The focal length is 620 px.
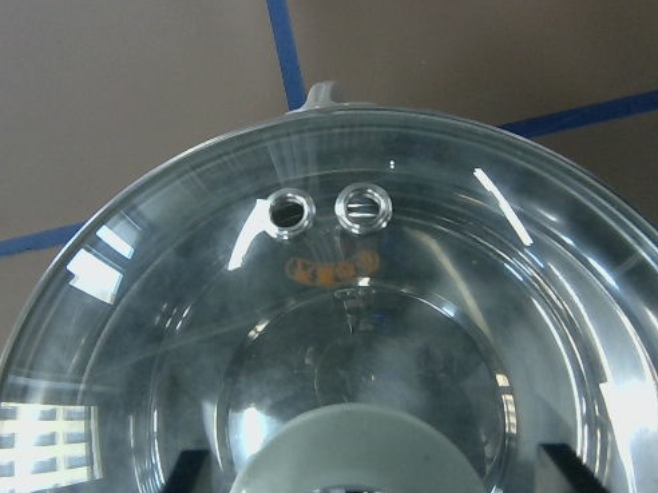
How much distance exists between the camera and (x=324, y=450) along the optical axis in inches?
5.87

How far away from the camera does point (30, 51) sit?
1.121 feet

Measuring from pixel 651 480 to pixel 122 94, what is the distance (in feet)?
0.99

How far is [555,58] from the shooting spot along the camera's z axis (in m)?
0.32

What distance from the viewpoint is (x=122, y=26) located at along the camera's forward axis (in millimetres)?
338

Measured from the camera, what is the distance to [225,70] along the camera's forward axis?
0.33 metres

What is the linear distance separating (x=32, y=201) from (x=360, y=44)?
0.651ft

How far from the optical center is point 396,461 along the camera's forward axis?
148 mm

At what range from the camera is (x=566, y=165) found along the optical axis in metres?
0.19

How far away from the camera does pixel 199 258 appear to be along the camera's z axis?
0.22 metres

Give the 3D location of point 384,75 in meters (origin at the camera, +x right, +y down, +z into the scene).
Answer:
(0.029, -0.090, 0.325)

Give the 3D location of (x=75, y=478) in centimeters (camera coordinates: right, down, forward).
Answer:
(-9.1, 8.4, 22.4)

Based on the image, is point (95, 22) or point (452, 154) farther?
point (95, 22)

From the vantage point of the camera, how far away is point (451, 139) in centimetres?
19.3

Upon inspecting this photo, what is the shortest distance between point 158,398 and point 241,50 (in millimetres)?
188

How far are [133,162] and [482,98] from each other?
0.19 metres

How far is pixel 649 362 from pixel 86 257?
0.592 feet

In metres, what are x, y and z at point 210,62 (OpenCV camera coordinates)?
(-0.064, -0.100, 0.333)

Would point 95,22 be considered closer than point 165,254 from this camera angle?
No

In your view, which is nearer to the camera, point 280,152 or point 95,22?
point 280,152

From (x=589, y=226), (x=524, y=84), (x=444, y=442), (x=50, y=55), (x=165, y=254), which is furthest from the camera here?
(x=50, y=55)

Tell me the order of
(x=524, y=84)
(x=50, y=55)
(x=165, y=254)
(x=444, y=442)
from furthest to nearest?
1. (x=50, y=55)
2. (x=524, y=84)
3. (x=165, y=254)
4. (x=444, y=442)

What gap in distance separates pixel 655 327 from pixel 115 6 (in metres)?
0.31
